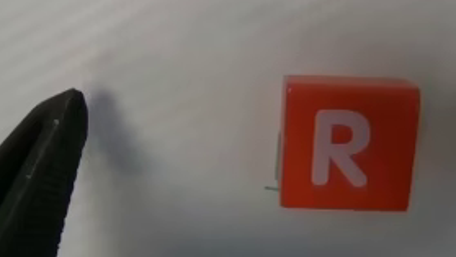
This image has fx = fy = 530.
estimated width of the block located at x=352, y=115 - 2.8 cm
